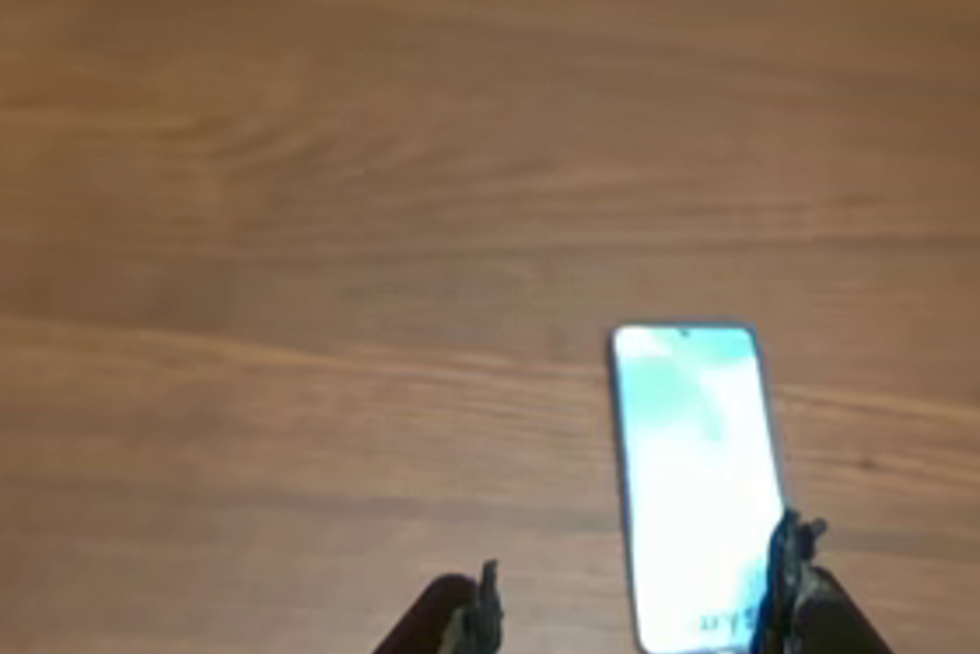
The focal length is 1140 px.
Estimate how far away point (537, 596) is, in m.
0.498
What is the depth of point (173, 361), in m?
0.517
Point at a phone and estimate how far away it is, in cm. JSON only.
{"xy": [701, 480], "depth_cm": 53.2}
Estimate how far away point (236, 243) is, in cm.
55.3
